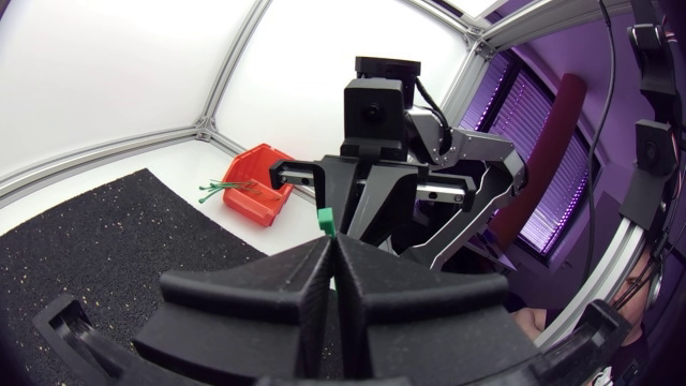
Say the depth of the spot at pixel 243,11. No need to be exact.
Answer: It's roughly 641 millimeters from the lens.
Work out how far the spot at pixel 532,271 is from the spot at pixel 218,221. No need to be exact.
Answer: Looks like 3809 millimeters.
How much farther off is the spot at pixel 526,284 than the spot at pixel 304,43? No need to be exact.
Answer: My estimate is 1702 millimeters.
